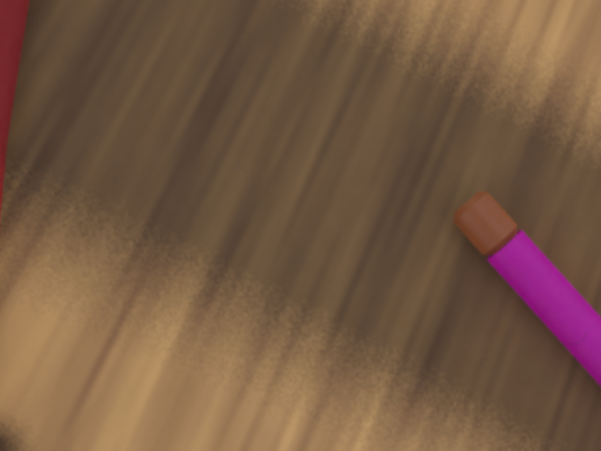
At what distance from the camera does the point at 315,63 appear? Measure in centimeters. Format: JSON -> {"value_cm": 11.9}
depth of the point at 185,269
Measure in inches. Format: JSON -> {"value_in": 4.4}
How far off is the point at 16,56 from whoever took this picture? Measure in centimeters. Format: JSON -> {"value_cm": 11.3}
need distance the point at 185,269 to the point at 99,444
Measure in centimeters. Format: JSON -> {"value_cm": 2.8}
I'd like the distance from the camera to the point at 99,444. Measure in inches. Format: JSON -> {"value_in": 4.1}
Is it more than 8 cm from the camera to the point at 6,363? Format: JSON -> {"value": true}
